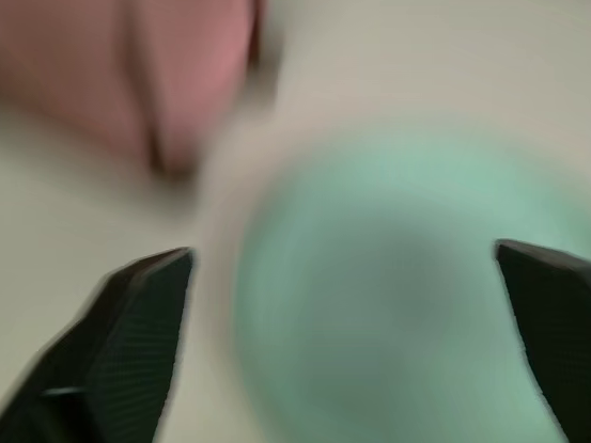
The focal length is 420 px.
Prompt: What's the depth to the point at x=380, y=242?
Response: about 20.9 cm

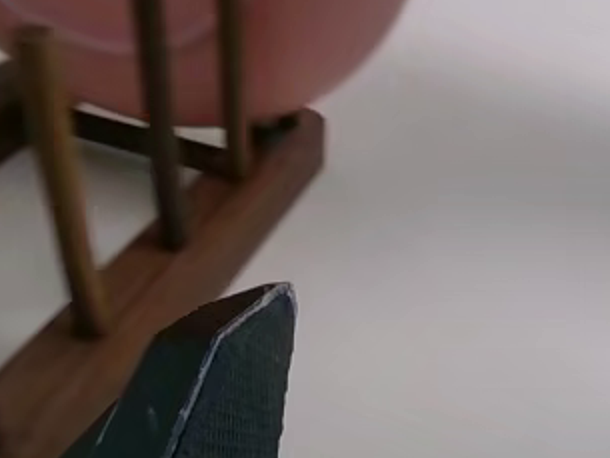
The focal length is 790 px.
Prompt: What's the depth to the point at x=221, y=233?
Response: about 24.1 cm

